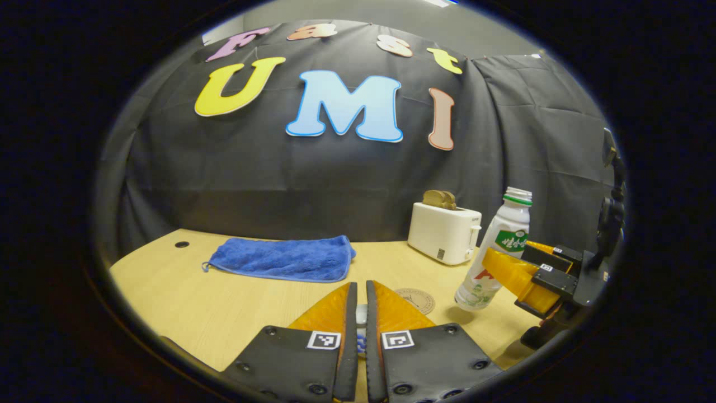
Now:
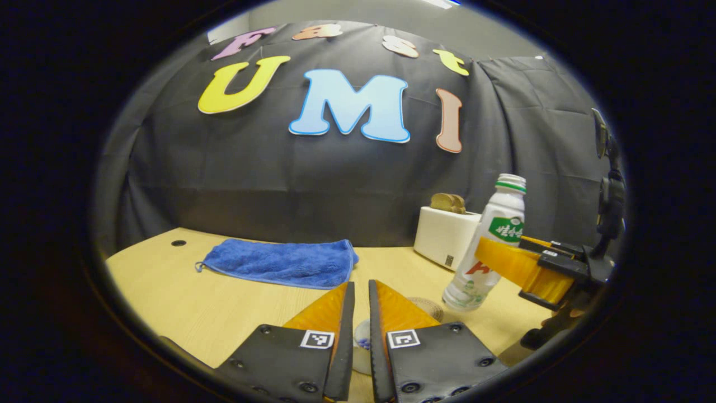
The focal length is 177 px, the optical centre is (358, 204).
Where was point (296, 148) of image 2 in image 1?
[293, 148]
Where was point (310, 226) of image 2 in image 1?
[309, 223]
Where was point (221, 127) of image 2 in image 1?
[219, 129]
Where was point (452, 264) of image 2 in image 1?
[443, 257]
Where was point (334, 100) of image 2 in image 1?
[330, 101]
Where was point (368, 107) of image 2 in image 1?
[362, 108]
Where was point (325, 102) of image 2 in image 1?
[321, 103]
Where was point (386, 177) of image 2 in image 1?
[380, 175]
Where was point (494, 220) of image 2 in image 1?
moved
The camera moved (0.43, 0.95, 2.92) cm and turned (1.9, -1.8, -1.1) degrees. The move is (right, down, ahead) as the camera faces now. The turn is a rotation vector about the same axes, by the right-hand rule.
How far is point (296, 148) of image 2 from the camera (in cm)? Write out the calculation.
In image 1: (293, 148)
Lens distortion: too large to triangulate
Estimated depth ≈ 50.7 cm
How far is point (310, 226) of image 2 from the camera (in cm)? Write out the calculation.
In image 1: (309, 223)
Lens distortion: small
Corrected for the turn = (309, 223) rotated by (-1.9, 1.8, 1.1) degrees = (314, 228)
Parallax in x = 314 − 310 = 4 px, too small to triangulate
Estimated depth ≈ 54.7 cm
